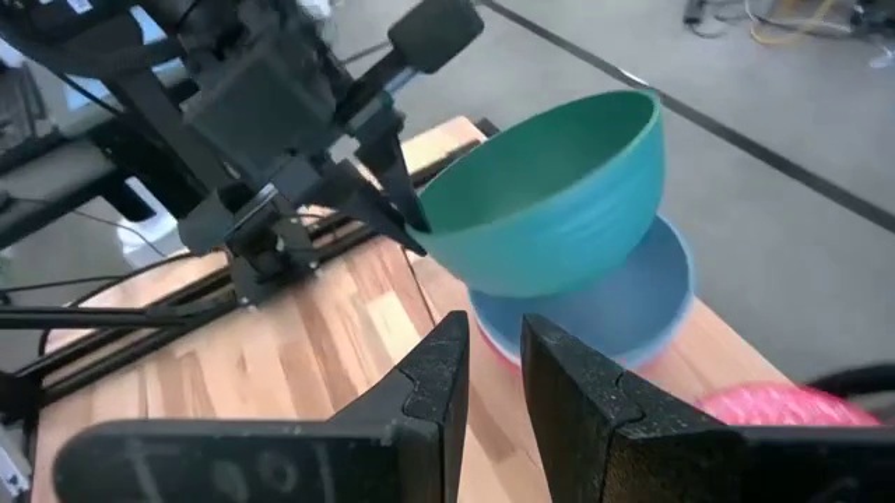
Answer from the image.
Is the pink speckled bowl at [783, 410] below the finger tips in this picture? Yes
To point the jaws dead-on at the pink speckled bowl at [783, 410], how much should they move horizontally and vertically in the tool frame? Right 14.3 cm, then down 8.5 cm
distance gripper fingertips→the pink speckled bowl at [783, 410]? Roughly 18.2 cm
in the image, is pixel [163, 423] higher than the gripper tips No
